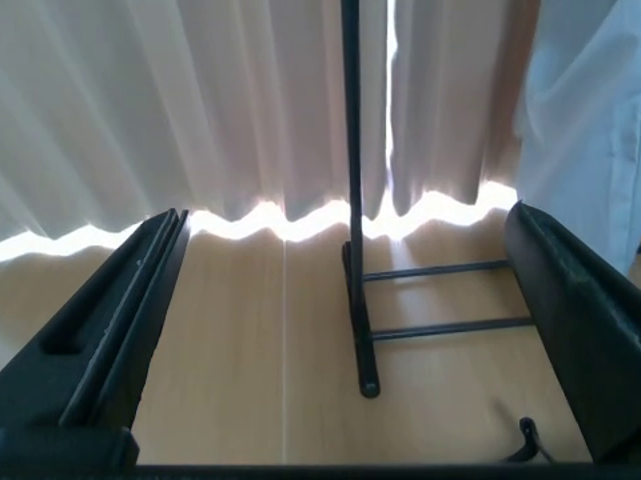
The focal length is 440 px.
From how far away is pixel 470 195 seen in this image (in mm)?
1131

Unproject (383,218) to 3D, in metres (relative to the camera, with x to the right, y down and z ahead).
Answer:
(0.167, -0.061, 1.163)

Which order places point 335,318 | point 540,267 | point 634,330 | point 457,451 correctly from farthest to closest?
point 335,318, point 457,451, point 540,267, point 634,330

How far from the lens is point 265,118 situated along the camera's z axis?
38.37 inches

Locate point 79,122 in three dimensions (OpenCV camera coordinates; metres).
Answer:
(-0.530, -0.260, 0.937)

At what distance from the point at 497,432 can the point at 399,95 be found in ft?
2.246

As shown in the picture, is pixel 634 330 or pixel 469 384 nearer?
pixel 634 330

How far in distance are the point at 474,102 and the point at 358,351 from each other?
23.32 inches

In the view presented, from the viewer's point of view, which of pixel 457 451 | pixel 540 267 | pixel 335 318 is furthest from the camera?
pixel 335 318

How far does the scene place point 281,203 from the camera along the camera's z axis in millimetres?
1148

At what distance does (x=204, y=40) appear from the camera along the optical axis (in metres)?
0.838

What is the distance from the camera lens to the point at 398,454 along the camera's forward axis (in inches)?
30.58

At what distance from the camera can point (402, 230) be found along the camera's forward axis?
45.14 inches

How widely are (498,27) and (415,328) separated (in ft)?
2.051

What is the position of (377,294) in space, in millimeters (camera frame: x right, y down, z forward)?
(131, 125, 1022)

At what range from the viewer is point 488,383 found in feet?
2.800

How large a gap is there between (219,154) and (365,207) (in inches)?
15.46

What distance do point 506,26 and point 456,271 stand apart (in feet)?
1.726

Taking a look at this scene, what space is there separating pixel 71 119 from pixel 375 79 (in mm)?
662

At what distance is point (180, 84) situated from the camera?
35.51 inches

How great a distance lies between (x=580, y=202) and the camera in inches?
21.34

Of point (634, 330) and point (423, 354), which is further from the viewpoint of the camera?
point (423, 354)

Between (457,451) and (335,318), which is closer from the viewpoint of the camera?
(457,451)
